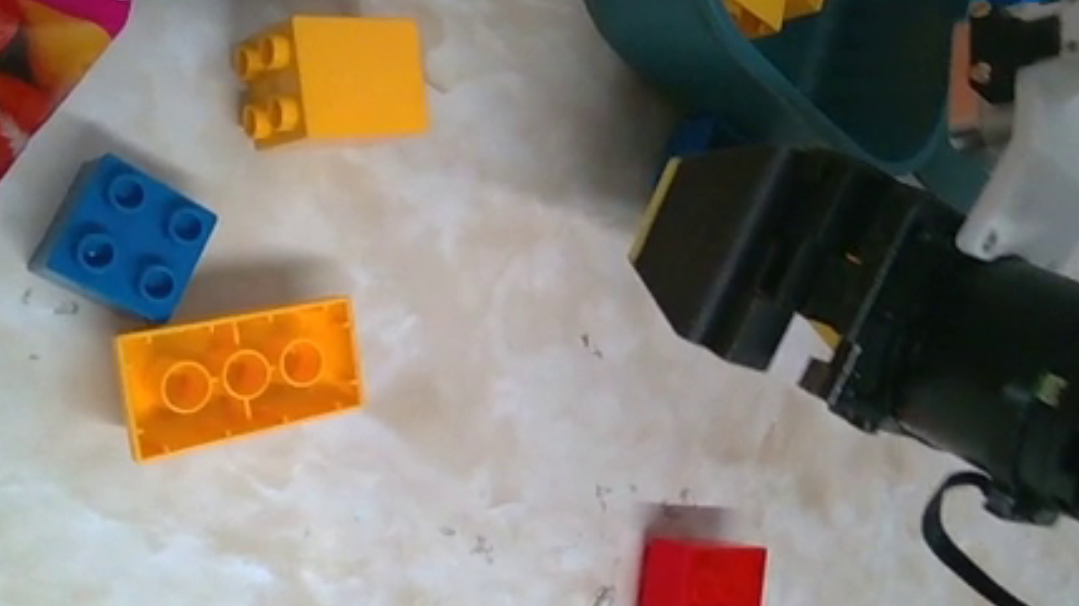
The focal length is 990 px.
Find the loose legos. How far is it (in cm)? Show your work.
Pixel: (240, 375)
Edge pixels: (122, 400), (357, 355)
Span in pixels = √((357 − 122)² + (400 − 355)²) = 239 px
Physical span ≈ 6.3 cm
Distance from the camera = focal length × physical span ÷ span in pixels = 990 × 6.3 ÷ 239 = 26.1 cm
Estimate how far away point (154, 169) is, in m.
0.26
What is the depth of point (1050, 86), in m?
0.26
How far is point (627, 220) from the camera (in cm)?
37.2
